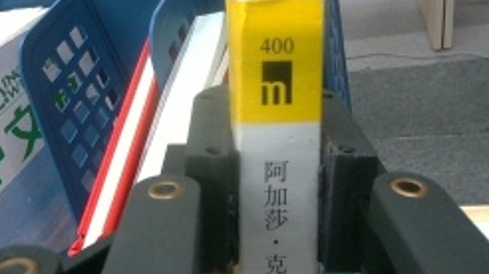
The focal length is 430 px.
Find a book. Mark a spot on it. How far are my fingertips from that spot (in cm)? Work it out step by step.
Where the fingertips would meet: pixel (258, 115), depth: about 11.2 cm
Book: pixel (275, 50), depth: about 7.6 cm
Forward = object depth - fingertip depth = 7.6 - 11.2 = -3.6 cm
Right of the fingertips: about 0.0 cm
Down from the fingertips: about -1.4 cm
Total distance = sqrt(forward^2 + right^2 + down^2) = sqrt((-3.6)^2 + 0.0^2 + (-1.4)^2) = 3.9 cm
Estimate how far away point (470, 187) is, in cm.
113.9
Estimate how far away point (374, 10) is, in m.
1.893
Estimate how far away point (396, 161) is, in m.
1.259
